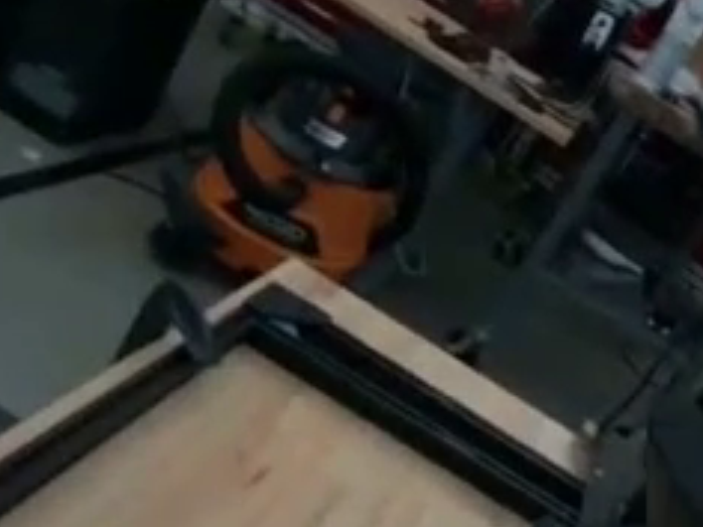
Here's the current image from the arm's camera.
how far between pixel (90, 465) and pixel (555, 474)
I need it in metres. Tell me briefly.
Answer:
About 0.38 meters.
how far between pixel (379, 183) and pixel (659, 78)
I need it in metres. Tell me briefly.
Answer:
About 0.84 meters.
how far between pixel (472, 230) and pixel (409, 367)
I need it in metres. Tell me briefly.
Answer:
About 3.22 meters.
